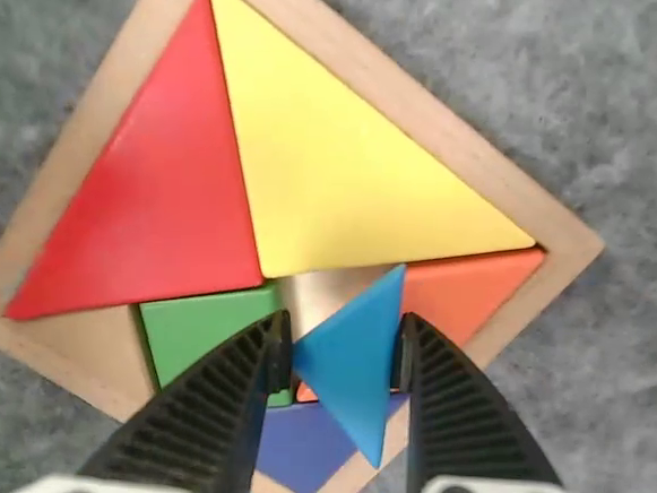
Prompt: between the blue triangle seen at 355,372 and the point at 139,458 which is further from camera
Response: blue triangle seen at 355,372

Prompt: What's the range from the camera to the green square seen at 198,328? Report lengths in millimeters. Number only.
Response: 136

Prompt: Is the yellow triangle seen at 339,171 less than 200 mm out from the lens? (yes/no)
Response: yes

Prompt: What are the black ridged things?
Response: Gripper fingers

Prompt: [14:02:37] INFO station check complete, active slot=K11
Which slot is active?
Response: The active slot is K11.

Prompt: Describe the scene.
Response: A gripper holds a light blue triangular piece above a wooden-framed shape puzzle. Red, yellow, green, orange and dark blue pieces are already in the frame, with some gaps left. The puzzle rests on a mottled grey surface.

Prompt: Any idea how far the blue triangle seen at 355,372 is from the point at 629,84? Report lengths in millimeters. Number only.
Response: 95

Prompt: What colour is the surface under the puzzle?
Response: The surface is mottled grey.

